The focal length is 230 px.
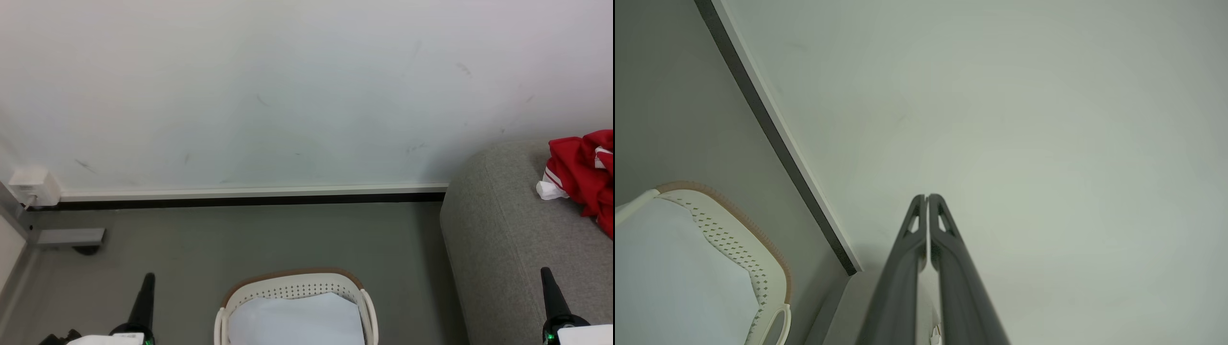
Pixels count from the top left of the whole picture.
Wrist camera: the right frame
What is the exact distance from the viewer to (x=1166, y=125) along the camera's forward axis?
0.525m

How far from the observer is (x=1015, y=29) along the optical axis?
0.467m

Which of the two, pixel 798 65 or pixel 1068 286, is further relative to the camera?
pixel 1068 286

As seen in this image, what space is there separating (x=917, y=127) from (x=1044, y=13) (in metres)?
0.349

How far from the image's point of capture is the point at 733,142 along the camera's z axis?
1.751 ft

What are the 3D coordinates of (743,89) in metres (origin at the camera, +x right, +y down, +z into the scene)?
(-0.443, -0.233, 0.565)

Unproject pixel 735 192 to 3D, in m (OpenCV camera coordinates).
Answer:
(-0.424, 0.022, 0.521)

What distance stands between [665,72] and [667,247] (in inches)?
13.02

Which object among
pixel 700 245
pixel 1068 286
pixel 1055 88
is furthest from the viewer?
pixel 1068 286

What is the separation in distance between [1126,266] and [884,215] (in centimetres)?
83.2

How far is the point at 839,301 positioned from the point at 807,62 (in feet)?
2.070

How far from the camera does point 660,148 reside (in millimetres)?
390

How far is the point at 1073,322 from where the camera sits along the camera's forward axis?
953 mm

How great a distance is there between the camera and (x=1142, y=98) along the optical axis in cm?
50.4

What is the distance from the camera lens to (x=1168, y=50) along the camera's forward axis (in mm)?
450

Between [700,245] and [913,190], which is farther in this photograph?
[913,190]

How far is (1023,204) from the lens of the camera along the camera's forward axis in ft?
2.239

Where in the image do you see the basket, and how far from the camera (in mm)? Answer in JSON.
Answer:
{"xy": [754, 259], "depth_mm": 429}
